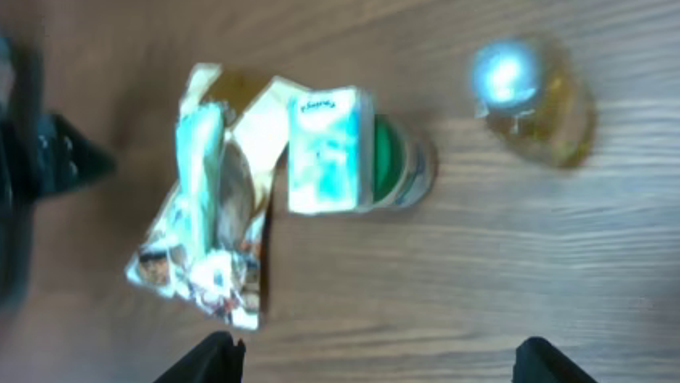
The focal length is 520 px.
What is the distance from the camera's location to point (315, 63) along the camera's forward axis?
469 millimetres

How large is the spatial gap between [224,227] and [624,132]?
0.32m

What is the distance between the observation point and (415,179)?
1.222ft

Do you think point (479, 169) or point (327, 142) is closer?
point (327, 142)

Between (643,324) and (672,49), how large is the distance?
0.590 feet

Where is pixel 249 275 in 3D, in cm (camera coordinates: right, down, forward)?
(-7.6, 7.3, 46.6)

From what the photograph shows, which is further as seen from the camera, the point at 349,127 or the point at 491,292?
the point at 491,292

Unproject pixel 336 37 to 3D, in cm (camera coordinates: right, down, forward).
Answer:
(-0.2, -13.6, 45.7)

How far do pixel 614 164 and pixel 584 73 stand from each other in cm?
6.8

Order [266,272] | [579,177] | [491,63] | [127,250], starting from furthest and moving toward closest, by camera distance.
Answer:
1. [127,250]
2. [266,272]
3. [579,177]
4. [491,63]

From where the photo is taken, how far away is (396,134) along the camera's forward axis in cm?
34.7

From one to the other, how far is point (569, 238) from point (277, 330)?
0.27 m

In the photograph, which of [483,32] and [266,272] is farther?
[266,272]

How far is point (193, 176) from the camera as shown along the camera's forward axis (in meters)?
0.45

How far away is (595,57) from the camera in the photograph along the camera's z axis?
34.1cm

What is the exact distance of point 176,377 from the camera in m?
0.08

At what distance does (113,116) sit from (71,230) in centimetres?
14.6

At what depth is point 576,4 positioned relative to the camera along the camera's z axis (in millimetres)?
350

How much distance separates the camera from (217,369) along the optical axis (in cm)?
8.6

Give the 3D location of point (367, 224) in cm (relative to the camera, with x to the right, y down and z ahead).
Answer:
(2.4, 2.7, 43.3)

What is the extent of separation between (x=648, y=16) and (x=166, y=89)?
462 mm

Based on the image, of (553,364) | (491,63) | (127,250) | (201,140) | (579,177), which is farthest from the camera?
(127,250)

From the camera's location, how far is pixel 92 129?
636 mm
